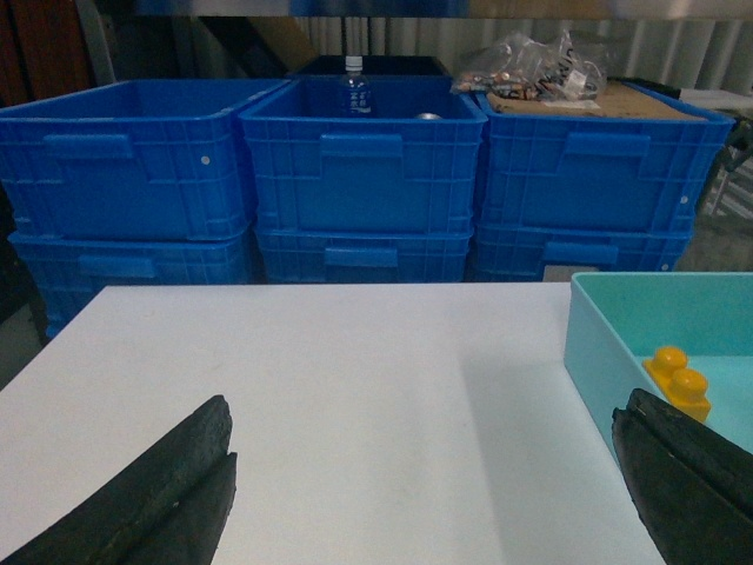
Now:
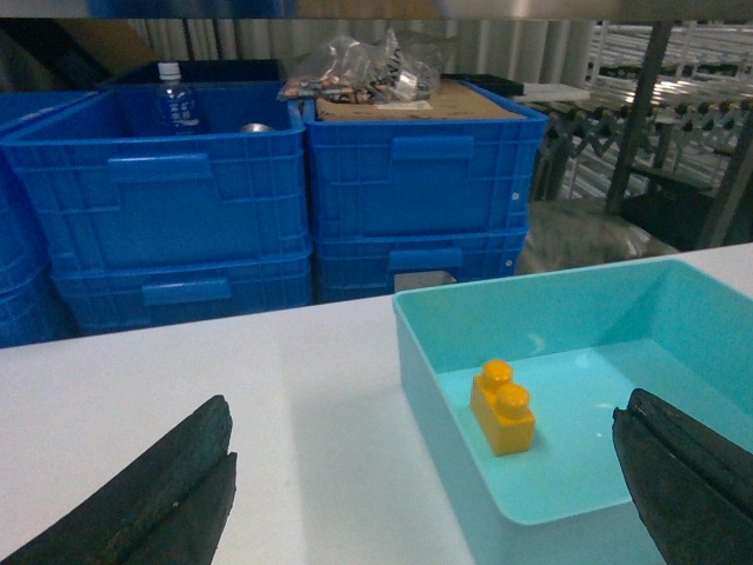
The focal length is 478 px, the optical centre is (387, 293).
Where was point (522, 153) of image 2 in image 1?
[699, 156]
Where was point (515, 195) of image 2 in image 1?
[684, 199]
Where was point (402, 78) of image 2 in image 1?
[572, 77]
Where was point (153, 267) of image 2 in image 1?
[336, 233]
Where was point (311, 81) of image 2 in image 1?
[484, 77]
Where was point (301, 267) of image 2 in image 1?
[463, 247]
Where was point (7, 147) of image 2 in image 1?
[246, 121]
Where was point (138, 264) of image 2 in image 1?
[324, 228]
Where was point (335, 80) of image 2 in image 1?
[506, 77]
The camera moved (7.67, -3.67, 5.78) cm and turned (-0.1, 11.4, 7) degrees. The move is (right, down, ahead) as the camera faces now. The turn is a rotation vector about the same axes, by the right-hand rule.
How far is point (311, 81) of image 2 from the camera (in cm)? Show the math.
Match in image 1: (484, 77)
Lens distortion: small
Without the rotation = (484, 77) rotated by (0.1, -11.4, -7) degrees = (361, 75)
Parallax in x = 361 − 311 = 50 px
Pixels from centre = 361 − 387 = -26 px
Depth = (focal length × move right − pixels from centre × move ahead) ÷ parallax = (478 × 7.67 − (-26) × 5.78) ÷ 50 = (3666.26 − (-150.28)) ÷ 50 = 3816.54 ÷ 50 = 76.3 cm
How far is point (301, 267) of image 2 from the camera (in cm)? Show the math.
Match in image 1: (463, 247)
Lens distortion: small
Without the rotation = (463, 247) rotated by (0.1, -11.4, -7) degrees = (361, 244)
Parallax in x = 361 − 301 = 60 px
Pixels from centre = 361 − 387 = -26 px
Depth = (focal length × move right − pixels from centre × move ahead) ÷ parallax = (478 × 7.67 − (-26) × 5.78) ÷ 60 = (3666.26 − (-150.28)) ÷ 60 = 3816.54 ÷ 60 = 63.6 cm
